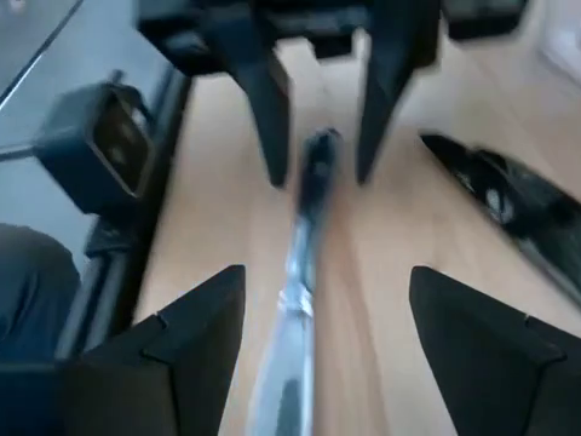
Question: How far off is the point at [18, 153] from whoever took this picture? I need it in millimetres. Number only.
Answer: 1850

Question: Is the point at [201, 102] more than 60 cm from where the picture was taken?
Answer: no

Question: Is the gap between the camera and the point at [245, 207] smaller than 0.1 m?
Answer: no

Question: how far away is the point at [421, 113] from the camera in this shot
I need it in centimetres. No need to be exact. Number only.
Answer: 22

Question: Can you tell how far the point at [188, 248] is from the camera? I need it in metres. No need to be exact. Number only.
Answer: 0.18

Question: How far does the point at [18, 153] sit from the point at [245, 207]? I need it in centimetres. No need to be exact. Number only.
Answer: 210

